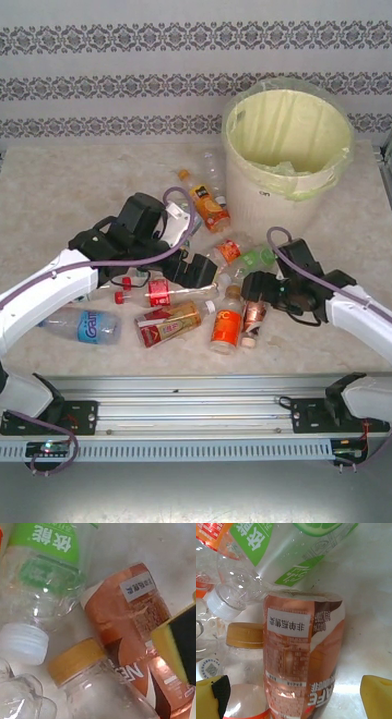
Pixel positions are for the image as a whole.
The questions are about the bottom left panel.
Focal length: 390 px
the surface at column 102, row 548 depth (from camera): 34.7 cm
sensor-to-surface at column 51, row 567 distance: 26.1 cm
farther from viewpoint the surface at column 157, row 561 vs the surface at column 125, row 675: the surface at column 157, row 561
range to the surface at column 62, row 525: 27.1 cm
